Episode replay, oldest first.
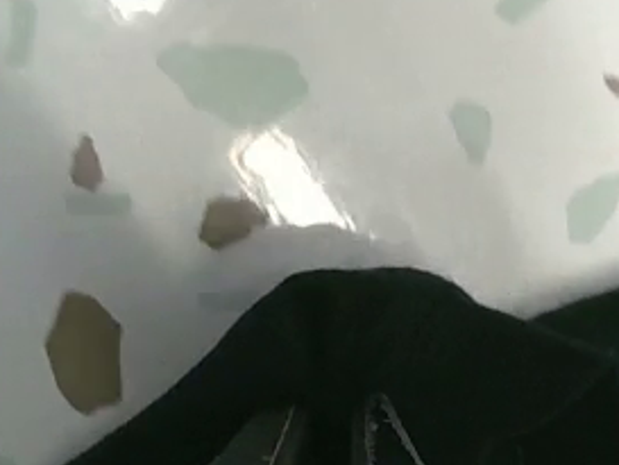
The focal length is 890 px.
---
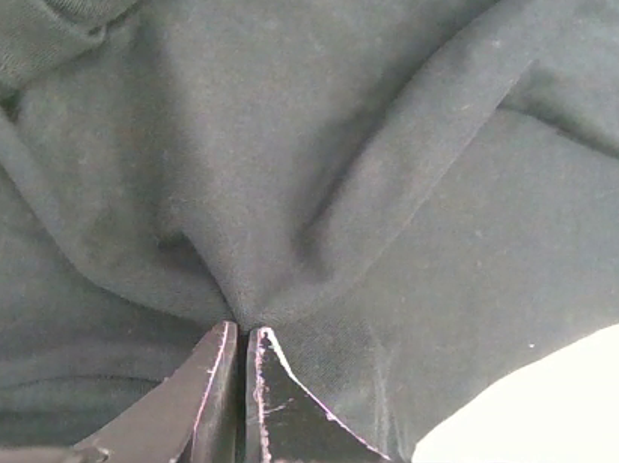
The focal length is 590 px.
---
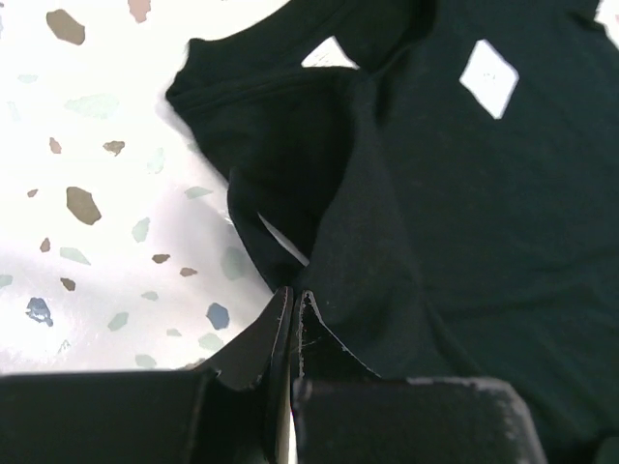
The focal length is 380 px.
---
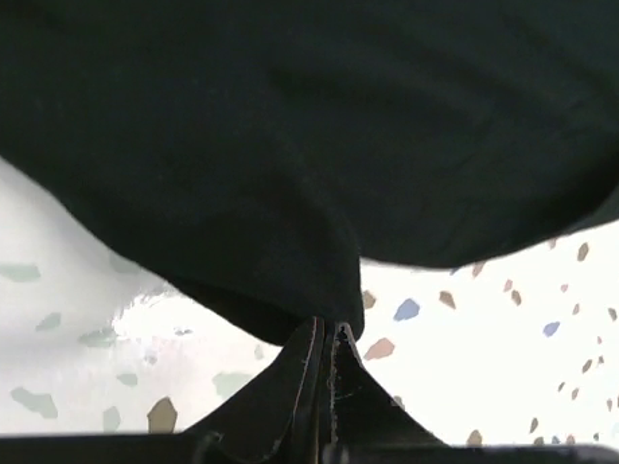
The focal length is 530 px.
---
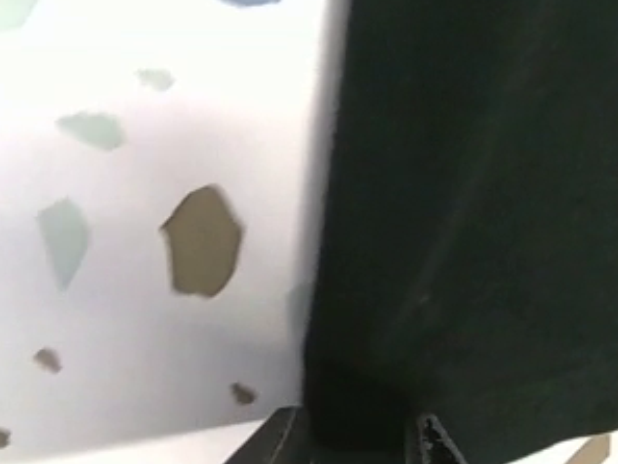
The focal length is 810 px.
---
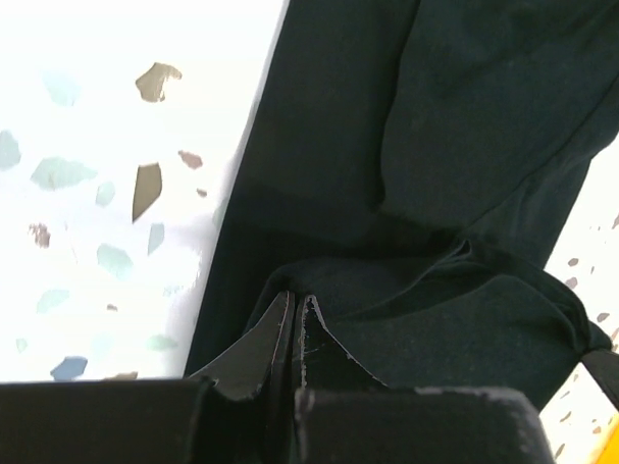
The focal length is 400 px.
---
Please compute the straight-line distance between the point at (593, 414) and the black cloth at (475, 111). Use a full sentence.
As the crow flies, the point at (593, 414) to the black cloth at (475, 111) is 38.7 cm.
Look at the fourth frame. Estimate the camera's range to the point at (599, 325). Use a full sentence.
The distance between the lens and the point at (599, 325) is 38.1 cm.
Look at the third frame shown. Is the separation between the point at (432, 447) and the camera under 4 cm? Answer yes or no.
Yes
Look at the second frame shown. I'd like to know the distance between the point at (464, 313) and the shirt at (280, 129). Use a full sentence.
From the point at (464, 313) to the shirt at (280, 129) it is 11.1 cm.
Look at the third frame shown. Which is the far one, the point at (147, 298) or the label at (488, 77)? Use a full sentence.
From the camera's viewpoint, the farther of the point at (147, 298) and the label at (488, 77) is the label at (488, 77).
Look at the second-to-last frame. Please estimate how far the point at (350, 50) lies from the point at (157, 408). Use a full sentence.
The Euclidean distance from the point at (350, 50) to the point at (157, 408) measures 7.3 cm.
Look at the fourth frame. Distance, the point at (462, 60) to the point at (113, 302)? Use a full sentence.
In the real scene, the point at (462, 60) and the point at (113, 302) are separated by 21.3 cm, point to point.
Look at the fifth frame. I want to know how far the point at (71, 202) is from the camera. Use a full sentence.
In camera coordinates, the point at (71, 202) has a depth of 12.1 cm.
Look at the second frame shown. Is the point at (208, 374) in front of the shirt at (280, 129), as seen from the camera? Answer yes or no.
Yes
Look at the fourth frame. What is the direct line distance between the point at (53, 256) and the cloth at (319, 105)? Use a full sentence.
The real-world distance between the point at (53, 256) and the cloth at (319, 105) is approximately 12.6 cm.
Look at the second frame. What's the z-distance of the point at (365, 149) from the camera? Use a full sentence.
The point at (365, 149) is at a depth of 20.9 cm.
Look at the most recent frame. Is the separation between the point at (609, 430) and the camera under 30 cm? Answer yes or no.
No
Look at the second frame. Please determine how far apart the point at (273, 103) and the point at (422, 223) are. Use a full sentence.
The actual distance between the point at (273, 103) and the point at (422, 223) is close to 7.8 cm.
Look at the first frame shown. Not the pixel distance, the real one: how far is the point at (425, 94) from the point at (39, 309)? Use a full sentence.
As the crow flies, the point at (425, 94) to the point at (39, 309) is 7.6 cm.
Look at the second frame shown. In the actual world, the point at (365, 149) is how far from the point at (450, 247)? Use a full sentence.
The vector from the point at (365, 149) to the point at (450, 247) has a length of 6.0 cm.
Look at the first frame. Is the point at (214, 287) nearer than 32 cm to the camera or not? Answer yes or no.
Yes
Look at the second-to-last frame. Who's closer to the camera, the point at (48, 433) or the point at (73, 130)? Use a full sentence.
Of the two, the point at (48, 433) and the point at (73, 130), the one nearest the camera is the point at (73, 130).
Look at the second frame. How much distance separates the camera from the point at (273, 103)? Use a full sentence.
The camera's distance to the point at (273, 103) comes out to 20.0 cm.
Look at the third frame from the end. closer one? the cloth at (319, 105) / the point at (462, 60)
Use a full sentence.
Of the two, the cloth at (319, 105) and the point at (462, 60), the one nearest the camera is the cloth at (319, 105).
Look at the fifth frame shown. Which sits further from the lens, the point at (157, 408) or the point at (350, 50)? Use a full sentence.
Looking at the point at (350, 50) and the point at (157, 408), the one further back is the point at (157, 408).
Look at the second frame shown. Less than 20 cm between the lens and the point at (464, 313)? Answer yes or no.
No
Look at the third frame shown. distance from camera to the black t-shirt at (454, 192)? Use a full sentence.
The black t-shirt at (454, 192) lies at roughly 29.2 cm from the camera.
